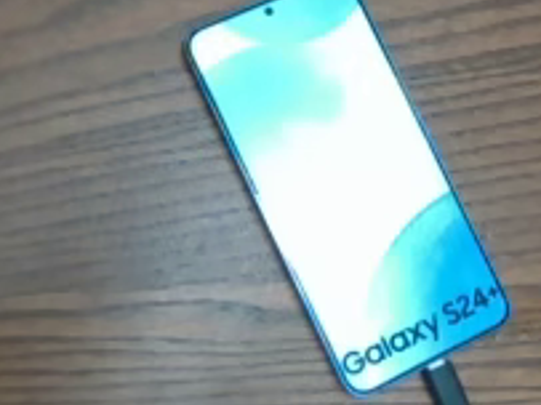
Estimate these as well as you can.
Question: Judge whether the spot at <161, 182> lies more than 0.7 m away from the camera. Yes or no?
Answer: No

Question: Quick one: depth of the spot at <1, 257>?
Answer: Approx. 0.325 m

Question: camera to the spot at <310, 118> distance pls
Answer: Approx. 0.345 m

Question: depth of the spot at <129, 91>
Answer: Approx. 0.343 m

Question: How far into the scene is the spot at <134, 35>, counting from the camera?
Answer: Approx. 0.347 m

